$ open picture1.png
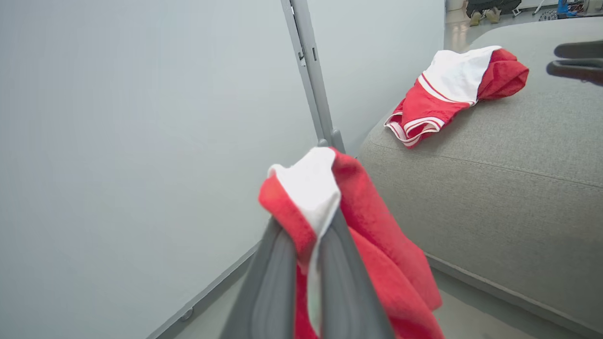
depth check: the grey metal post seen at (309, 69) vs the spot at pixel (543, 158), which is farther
The grey metal post seen at (309, 69).
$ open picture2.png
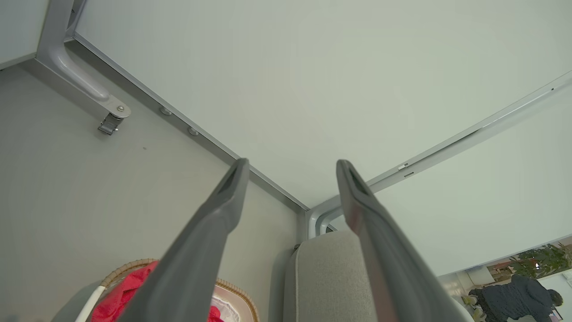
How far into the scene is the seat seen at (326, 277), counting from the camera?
Roughly 57.8 cm.
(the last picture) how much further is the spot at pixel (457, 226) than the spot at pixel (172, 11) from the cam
Roughly 49.7 cm.
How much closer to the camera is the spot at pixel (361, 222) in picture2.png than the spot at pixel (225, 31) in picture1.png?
44.1 cm.
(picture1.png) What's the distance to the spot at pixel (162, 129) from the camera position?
Roughly 47.9 cm.
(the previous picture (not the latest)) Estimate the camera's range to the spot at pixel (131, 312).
Roughly 50.2 cm.
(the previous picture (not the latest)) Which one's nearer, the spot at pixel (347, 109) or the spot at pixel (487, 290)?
The spot at pixel (487, 290).
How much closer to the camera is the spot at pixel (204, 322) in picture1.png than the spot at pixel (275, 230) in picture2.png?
28.1 cm.
